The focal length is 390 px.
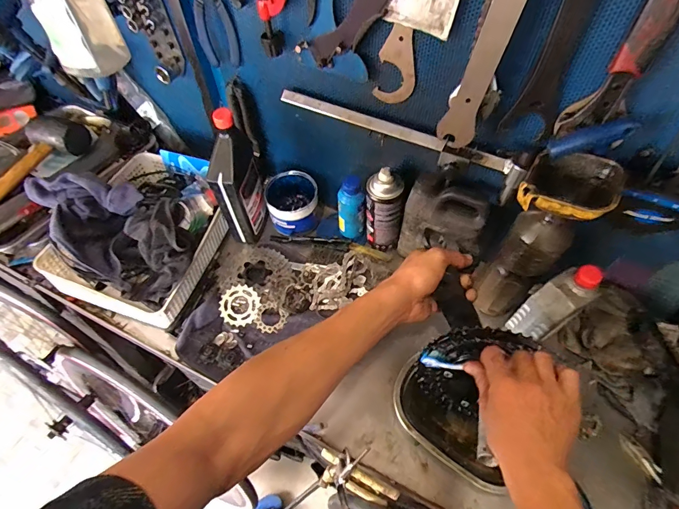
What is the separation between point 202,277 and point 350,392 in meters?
0.343

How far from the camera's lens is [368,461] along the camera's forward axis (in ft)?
1.832

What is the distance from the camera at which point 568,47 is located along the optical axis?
1.392ft

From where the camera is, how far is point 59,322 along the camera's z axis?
3.303 ft

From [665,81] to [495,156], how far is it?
0.189 meters

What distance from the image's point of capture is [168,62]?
27.87 inches

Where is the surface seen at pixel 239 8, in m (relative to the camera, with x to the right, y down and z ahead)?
(-0.146, -0.358, 0.563)

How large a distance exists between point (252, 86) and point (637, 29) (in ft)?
1.750

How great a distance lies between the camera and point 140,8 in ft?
2.008

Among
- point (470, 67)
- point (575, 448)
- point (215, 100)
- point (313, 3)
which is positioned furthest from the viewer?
point (215, 100)

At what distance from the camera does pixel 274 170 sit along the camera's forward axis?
31.31 inches

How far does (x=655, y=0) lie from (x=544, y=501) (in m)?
0.466

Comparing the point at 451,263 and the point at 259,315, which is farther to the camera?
the point at 259,315

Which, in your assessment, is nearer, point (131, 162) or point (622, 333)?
point (622, 333)

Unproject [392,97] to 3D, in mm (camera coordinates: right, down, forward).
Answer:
(78, -230, 564)

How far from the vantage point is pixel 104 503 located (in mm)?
245

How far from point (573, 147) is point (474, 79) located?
14.2cm

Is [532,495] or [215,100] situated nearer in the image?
[532,495]

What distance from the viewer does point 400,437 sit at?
0.581m

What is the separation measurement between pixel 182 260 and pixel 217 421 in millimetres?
384

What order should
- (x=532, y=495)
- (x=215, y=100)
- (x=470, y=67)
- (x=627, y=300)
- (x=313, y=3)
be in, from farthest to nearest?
(x=215, y=100)
(x=627, y=300)
(x=313, y=3)
(x=470, y=67)
(x=532, y=495)

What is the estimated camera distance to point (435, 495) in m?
0.537

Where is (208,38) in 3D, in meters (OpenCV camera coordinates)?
(-0.211, -0.347, 0.621)
